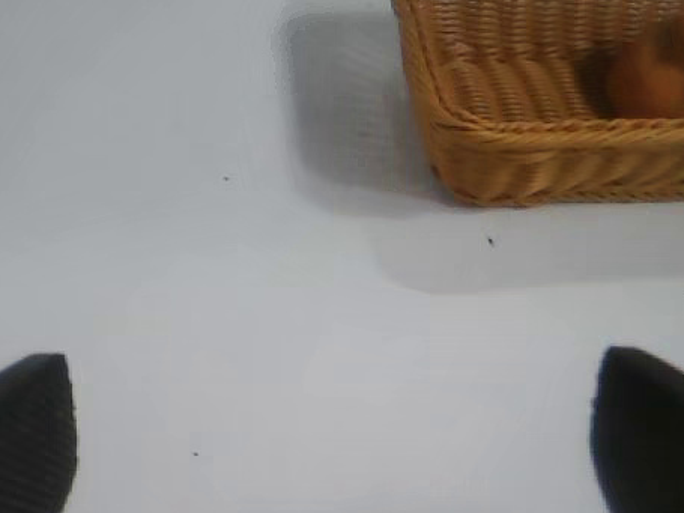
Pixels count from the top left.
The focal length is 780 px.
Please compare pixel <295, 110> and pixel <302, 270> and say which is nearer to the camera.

pixel <302, 270>

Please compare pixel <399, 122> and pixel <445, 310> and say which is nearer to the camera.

pixel <445, 310>

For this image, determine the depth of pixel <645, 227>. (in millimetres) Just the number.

444

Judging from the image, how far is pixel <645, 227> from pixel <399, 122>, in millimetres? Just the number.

157

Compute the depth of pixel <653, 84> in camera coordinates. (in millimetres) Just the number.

446

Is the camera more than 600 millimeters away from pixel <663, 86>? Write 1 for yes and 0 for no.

0

